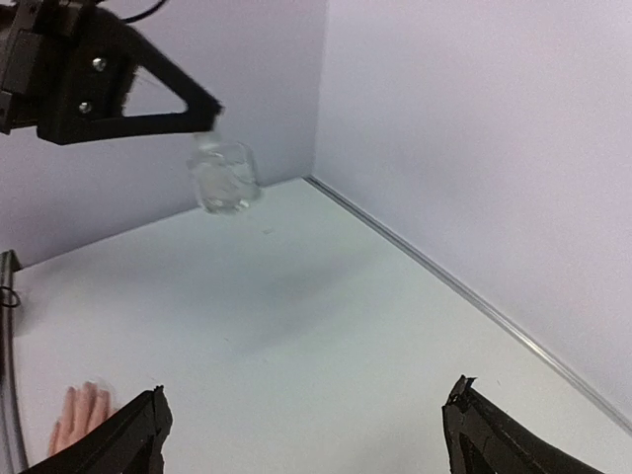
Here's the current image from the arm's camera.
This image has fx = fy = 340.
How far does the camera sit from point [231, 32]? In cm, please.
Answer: 58.0 cm
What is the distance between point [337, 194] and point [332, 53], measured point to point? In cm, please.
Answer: 33.9 cm
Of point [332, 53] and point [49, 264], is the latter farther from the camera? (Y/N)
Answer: N
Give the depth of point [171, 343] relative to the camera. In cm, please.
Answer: 44.1 cm
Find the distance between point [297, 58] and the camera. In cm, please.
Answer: 70.2 cm
